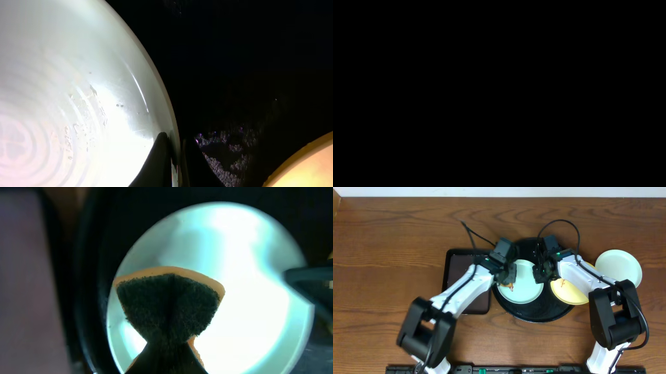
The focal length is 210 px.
Question: In the approach direction, what's the distance between the fingertips and the plate @ (49,85) in mm?
Answer: 15 millimetres

Question: Does aligning the hand with the plate @ (49,85) involve moving right? Answer yes or no.
Answer: no

